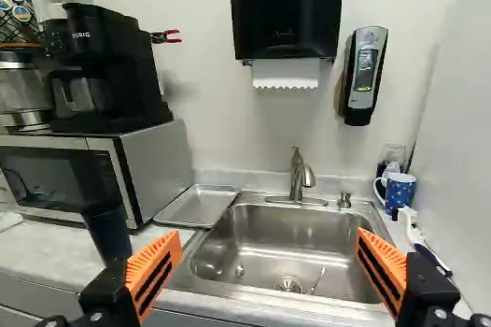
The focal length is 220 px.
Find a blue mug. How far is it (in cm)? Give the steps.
Position in the image: (399, 186)
Edges: (378, 199), (416, 178)
Span in the image = sqrt((416 - 378)^2 + (199 - 178)^2) = 43 px
Real span: about 15.3 cm
Depth = focal length * real span / span in the image = 220 * 15.3 / 43 = 78.3 cm
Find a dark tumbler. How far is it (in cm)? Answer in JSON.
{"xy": [103, 217], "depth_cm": 53.3}
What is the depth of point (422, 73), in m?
0.74
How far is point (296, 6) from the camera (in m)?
0.58
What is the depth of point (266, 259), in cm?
91.2
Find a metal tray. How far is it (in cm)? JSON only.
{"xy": [200, 206], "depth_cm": 91.0}
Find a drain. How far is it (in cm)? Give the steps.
Position in the image: (287, 284)
Edges: (278, 282), (301, 286)
Span in the image = sqrt((301 - 278)^2 + (286 - 282)^2) = 23 px
Real span: about 8.3 cm
Depth = focal length * real span / span in the image = 220 * 8.3 / 23 = 79.4 cm
